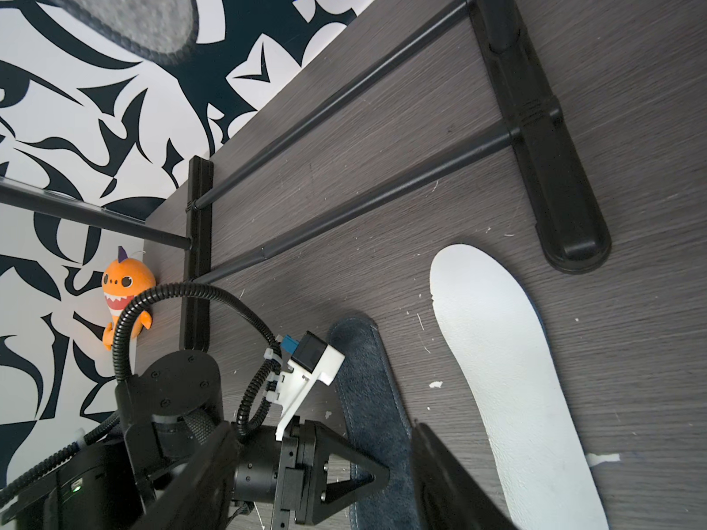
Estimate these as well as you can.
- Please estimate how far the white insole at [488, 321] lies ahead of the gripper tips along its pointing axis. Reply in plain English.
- Estimated 14.6cm.
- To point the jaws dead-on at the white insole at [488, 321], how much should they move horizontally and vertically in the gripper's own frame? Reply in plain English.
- Move 13.6cm right and 6.4cm down.
